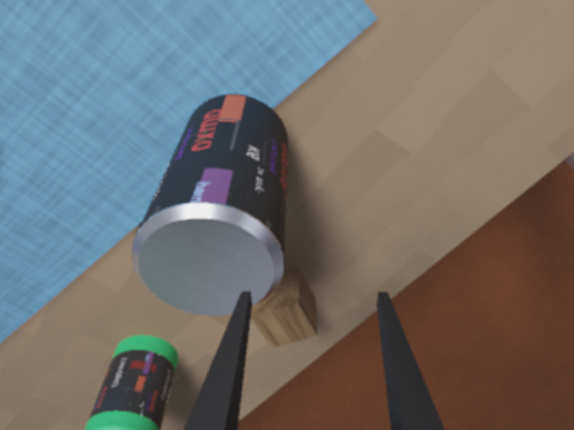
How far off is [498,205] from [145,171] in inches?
10.06

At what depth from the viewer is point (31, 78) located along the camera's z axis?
0.905 feet

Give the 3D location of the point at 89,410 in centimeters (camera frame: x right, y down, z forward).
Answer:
(-20.4, 20.2, 49.9)

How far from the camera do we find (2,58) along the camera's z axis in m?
0.27

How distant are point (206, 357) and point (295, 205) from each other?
0.20 m

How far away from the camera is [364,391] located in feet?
5.12

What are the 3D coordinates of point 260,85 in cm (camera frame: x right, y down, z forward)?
(-1.6, -8.0, 27.4)

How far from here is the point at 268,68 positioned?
0.878 ft

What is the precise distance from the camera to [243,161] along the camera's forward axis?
0.704 ft

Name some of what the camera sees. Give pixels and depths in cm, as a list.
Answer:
- can (219,210): 18.4 cm
- bottle (126,418): 36.5 cm
- cube (287,310): 34.4 cm

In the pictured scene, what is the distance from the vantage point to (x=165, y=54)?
10.41 inches

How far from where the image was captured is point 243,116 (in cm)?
25.1

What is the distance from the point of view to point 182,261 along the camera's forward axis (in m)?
0.20
